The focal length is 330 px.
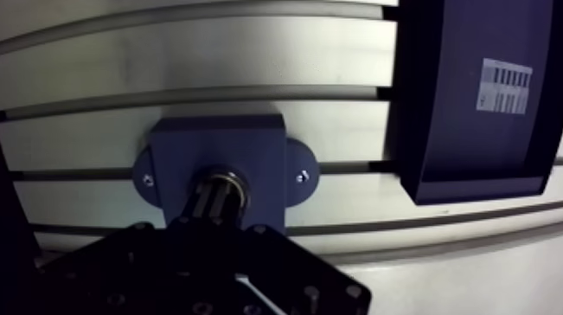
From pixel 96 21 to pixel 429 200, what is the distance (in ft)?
0.772

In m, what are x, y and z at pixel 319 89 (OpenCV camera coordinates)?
(0.023, -0.041, 0.198)

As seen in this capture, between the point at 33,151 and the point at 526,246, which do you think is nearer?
the point at 33,151

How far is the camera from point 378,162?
22.3 centimetres

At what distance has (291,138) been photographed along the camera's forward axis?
20.0cm

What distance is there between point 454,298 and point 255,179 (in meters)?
0.236

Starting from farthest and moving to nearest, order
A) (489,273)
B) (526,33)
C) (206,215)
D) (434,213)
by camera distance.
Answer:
(489,273)
(434,213)
(526,33)
(206,215)

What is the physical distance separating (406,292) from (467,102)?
167 millimetres

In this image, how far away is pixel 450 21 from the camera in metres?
0.170

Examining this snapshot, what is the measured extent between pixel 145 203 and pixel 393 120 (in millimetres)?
175

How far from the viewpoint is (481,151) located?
0.208 m

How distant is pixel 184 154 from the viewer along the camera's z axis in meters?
0.176

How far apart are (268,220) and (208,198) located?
52 mm

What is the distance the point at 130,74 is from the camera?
17.9cm

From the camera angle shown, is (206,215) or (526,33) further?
(526,33)

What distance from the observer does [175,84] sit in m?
0.183

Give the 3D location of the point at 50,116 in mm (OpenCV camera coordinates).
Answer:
(-157, -29, 185)

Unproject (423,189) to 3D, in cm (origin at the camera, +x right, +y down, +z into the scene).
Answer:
(8.8, 2.0, 19.1)

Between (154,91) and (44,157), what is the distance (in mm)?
102

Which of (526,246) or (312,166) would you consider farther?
(526,246)

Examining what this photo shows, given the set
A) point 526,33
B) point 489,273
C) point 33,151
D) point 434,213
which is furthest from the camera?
point 489,273

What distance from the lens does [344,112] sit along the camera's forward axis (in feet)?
0.651

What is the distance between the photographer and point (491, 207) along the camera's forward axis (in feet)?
0.788
